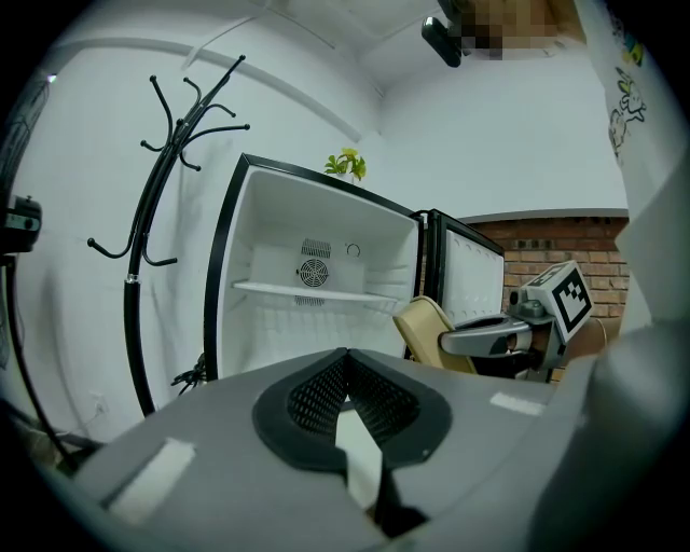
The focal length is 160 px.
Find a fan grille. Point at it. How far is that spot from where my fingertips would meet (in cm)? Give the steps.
Where the fingertips would meet: pixel (357, 348), depth ≈ 11.0 cm
Fan grille: pixel (314, 273), depth ≈ 46.4 cm
Ahead = object depth − fingertip depth = 46.4 − 11.0 = 35.4 cm
Right of the fingertips ≈ -10.1 cm
Down from the fingertips ≈ -5.4 cm
Straight-line distance = √(ahead² + right² + down²) = √(35.4² + (-10.1)² + (-5.4)²) = 37.2 cm
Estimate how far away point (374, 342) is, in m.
0.445
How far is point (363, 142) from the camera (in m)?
1.002
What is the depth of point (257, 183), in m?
0.249
